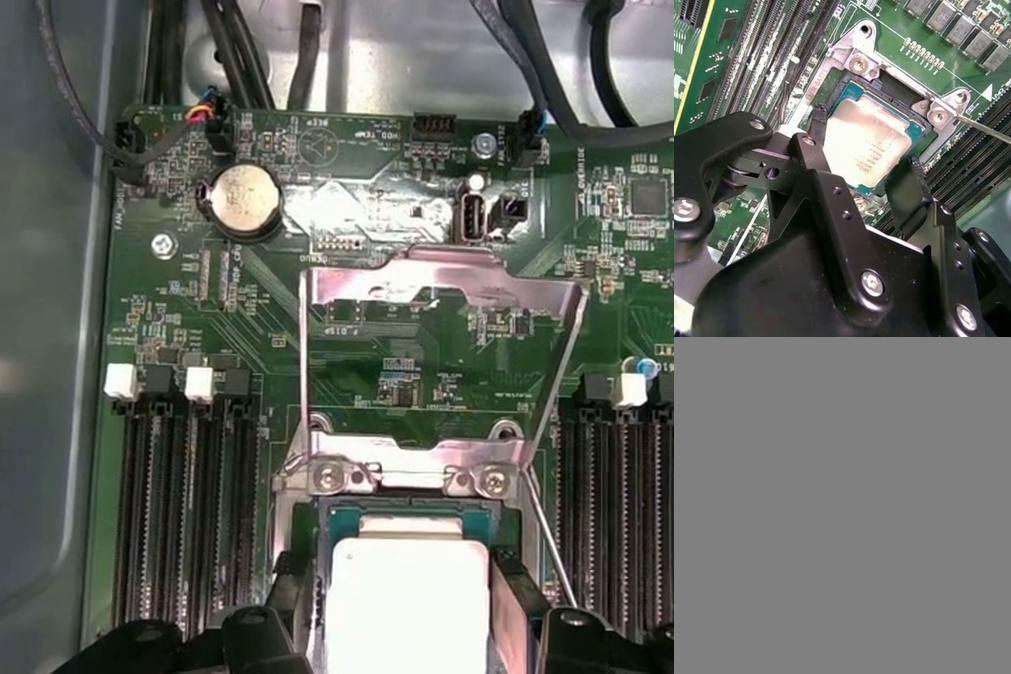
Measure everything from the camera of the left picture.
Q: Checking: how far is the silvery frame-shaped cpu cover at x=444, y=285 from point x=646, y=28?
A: roughly 4.8 inches
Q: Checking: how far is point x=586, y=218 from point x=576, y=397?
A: roughly 2.2 inches
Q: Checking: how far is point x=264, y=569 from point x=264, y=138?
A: roughly 5.0 inches
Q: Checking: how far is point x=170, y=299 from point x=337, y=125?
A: roughly 2.9 inches
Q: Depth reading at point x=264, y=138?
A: About 6.7 inches.
